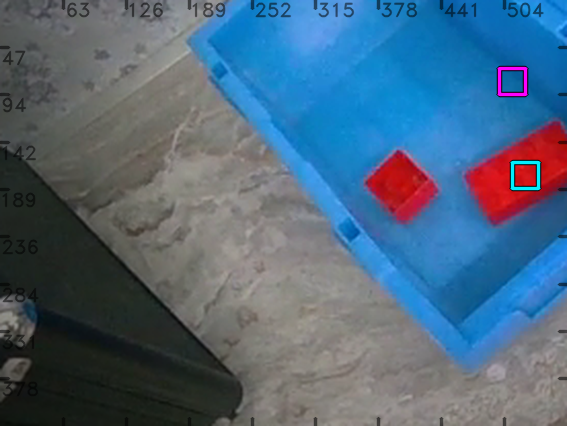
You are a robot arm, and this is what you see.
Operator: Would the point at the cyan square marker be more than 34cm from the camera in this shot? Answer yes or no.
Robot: Yes
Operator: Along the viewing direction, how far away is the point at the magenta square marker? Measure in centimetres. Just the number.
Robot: 49.8
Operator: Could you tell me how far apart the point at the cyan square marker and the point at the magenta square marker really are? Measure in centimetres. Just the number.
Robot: 7.6
